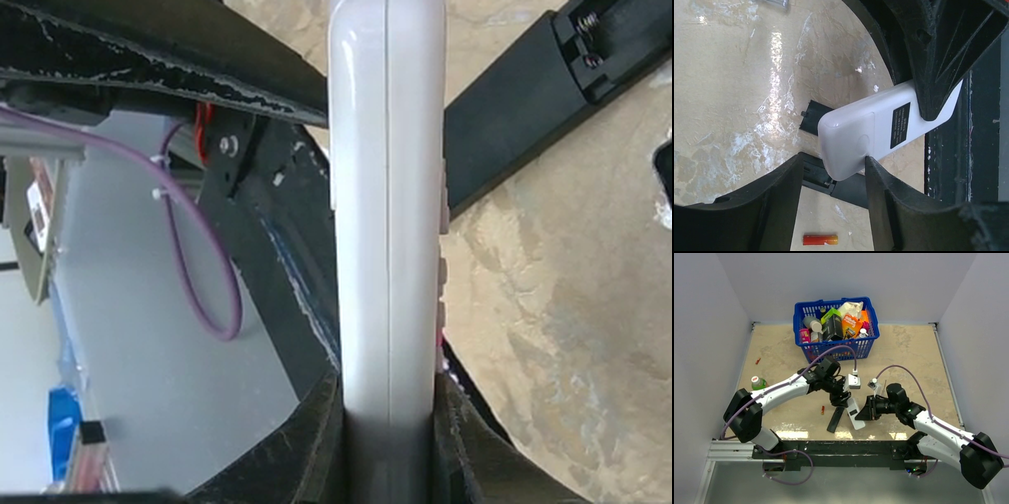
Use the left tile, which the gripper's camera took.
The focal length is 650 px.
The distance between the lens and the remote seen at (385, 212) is 9.8 cm.
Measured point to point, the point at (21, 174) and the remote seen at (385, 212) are 123.5 cm apart.
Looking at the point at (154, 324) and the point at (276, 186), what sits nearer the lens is the point at (276, 186).
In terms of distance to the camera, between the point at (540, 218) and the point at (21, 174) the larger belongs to the point at (21, 174).
